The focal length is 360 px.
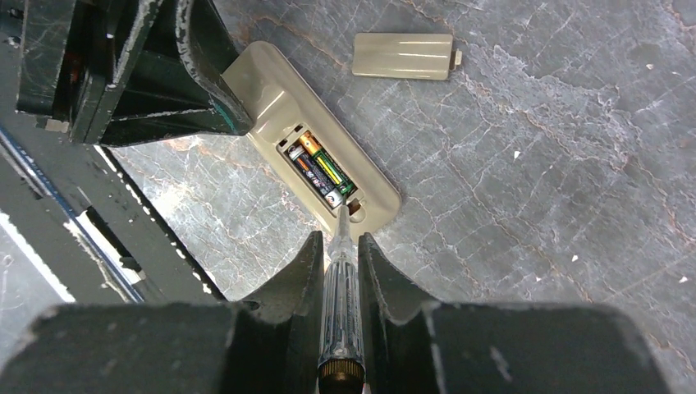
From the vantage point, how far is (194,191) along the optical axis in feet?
0.833

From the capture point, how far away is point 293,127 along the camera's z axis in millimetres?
205

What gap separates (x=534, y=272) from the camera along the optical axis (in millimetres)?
217

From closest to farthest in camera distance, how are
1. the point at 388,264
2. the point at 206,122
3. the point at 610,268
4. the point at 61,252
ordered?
the point at 388,264
the point at 206,122
the point at 610,268
the point at 61,252

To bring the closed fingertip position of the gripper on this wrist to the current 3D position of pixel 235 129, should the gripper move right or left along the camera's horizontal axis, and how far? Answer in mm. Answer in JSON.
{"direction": "left", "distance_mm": 61}

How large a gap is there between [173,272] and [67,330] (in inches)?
10.59

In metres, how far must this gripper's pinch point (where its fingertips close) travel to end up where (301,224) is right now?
0.097

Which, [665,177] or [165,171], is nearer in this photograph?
[665,177]

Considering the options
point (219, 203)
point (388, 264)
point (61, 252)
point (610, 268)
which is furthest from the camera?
point (61, 252)

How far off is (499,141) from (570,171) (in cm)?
4.3

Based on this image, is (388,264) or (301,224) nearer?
(388,264)

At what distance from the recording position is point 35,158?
0.905 feet

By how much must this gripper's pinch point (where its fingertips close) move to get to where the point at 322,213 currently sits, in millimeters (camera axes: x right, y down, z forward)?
(-13, -8, 66)

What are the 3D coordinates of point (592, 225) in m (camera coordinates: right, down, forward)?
(0.143, 0.016, 0.204)

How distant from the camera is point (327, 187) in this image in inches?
8.30

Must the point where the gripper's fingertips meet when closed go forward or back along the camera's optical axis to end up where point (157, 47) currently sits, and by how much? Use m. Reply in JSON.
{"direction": "back", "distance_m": 0.023}

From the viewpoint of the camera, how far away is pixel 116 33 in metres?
0.118

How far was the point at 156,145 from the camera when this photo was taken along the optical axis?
25.2 centimetres

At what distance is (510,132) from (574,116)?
34mm

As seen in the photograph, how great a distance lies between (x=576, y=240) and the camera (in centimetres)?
20.8

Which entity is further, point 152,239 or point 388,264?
point 152,239

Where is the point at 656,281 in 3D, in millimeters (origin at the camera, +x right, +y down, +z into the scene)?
(180, 49, 204)

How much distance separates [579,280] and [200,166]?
25.6 cm

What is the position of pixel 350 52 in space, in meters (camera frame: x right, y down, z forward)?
(0.003, -0.086, 0.210)

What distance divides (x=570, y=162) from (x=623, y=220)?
0.148 feet

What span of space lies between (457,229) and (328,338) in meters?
0.150

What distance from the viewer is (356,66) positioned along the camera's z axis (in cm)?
20.8
